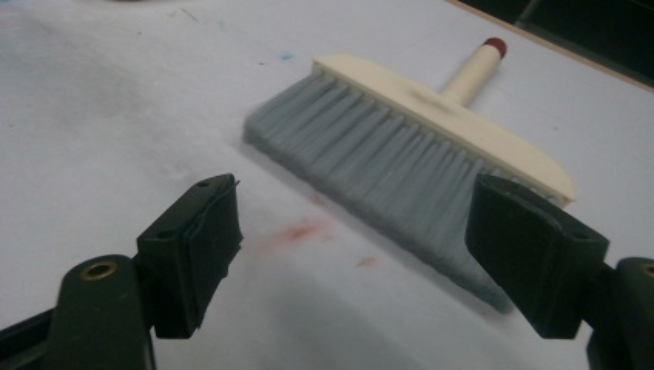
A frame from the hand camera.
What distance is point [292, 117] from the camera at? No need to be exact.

I'd estimate 17 cm.

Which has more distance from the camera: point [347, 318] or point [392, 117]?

The more distant is point [392, 117].

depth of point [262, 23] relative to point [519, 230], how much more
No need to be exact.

That's about 19 cm.

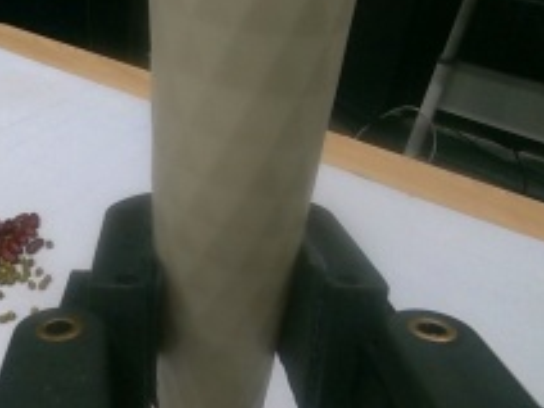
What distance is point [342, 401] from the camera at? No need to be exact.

I'd estimate 8 cm.

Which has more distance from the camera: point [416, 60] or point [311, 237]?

The more distant is point [416, 60].

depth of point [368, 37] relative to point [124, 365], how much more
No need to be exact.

That's about 176 cm.

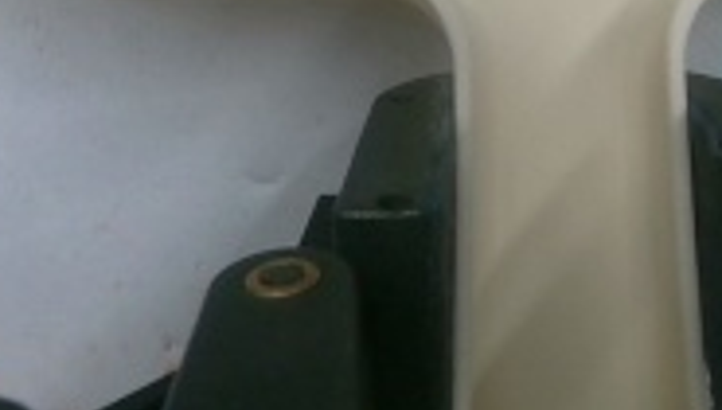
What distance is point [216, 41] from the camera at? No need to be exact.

I'd estimate 12 cm.

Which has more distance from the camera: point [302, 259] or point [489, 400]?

The more distant is point [489, 400].

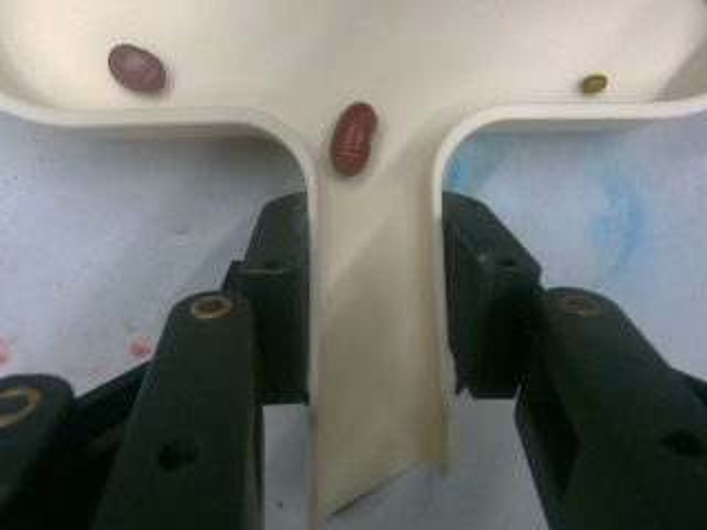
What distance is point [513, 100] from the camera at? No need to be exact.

I'd estimate 10 cm.

